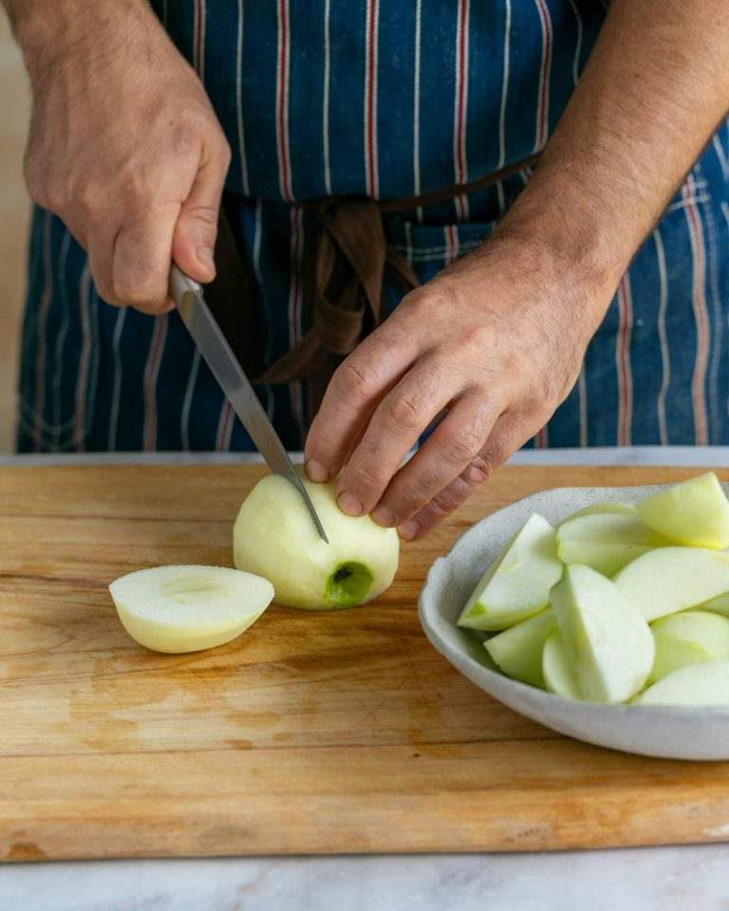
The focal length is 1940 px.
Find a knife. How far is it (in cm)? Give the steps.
Pixel: (234, 381)
Edges: (172, 266), (327, 543)
Span in the image = √((327 − 172)² + (543 − 266)²) = 317 px
Physical span ≈ 14.3 cm
Distance = focal length × physical span ÷ span in the image = 1940 × 14.3 ÷ 317 = 87.5 cm
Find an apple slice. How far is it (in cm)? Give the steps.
Pixel: (189, 605)
Edges: (117, 609), (272, 598)
Span in the image = √((272 − 117)² + (609 − 598)²) = 155 px
Physical span ≈ 6.4 cm
Distance = focal length × physical span ÷ span in the image = 1940 × 6.4 ÷ 155 = 80.1 cm
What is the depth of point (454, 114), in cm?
98.8
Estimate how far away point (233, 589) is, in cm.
80.9
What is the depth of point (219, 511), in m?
0.946
